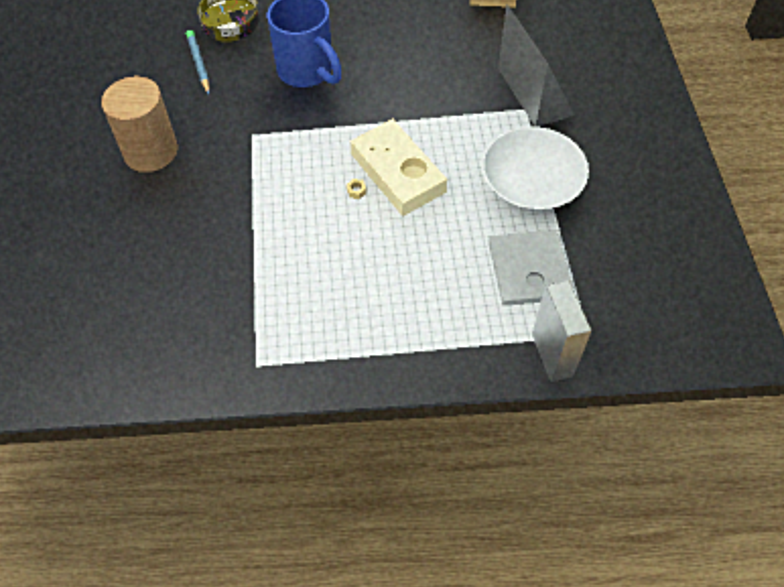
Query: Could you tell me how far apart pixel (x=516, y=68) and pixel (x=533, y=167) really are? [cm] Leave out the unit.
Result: 12.2
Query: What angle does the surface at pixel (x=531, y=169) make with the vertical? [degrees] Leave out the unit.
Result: 89
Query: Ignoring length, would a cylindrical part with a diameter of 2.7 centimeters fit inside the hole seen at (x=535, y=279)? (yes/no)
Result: No.
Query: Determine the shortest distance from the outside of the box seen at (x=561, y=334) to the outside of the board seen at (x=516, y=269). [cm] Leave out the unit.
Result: 3.1
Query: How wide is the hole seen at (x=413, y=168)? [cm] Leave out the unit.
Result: 2.8
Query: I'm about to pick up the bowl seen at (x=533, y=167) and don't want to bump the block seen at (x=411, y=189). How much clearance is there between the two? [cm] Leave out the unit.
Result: 3.7
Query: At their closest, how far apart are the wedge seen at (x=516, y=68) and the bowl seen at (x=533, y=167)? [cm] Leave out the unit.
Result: 2.4
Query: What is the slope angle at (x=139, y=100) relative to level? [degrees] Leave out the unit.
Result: 1
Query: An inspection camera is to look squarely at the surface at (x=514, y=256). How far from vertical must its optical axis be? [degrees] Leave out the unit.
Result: 0
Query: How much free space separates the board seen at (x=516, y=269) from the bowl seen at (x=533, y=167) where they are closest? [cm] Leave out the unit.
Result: 2.1
